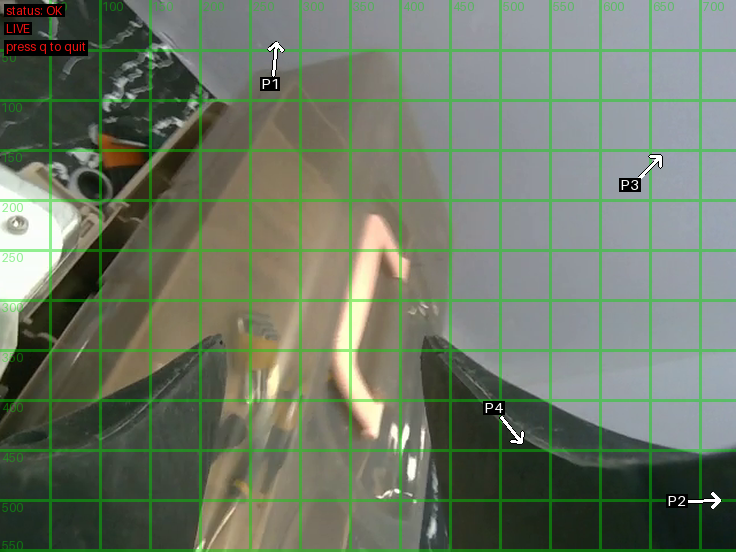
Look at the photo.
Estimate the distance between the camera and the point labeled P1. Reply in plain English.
By my estimate, the point labeled P1 is 21.1 inches from the camera.

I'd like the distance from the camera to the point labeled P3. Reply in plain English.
Seen from the camera, the point labeled P3 lies at a depth of 21.8 inches.

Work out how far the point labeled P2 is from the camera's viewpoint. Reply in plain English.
The picture puts the point labeled P2 at a depth of 1.7 inches.

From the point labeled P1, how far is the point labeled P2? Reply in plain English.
A straight line from the point labeled P1 to the point labeled P2 would be 22.7 inches long.

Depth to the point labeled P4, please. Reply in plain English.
From where the picture was taken, the point labeled P4 is about 2.9 inches away.

